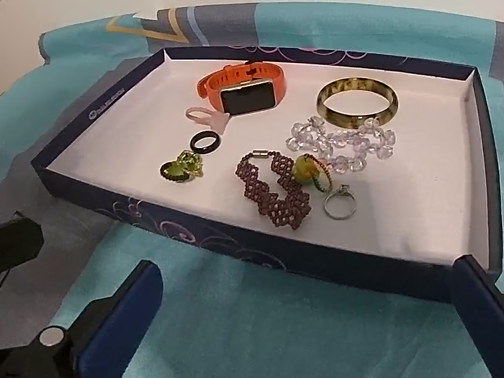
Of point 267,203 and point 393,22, point 267,203 is lower.
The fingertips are 3.7 centimetres off the table.
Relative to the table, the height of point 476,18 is 3.9 centimetres.
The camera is 15.1 centimetres above the table.
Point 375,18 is 3.0 centimetres above the table.
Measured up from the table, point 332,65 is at 1.5 centimetres.
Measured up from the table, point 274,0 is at 4.2 centimetres.
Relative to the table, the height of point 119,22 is 3.6 centimetres.
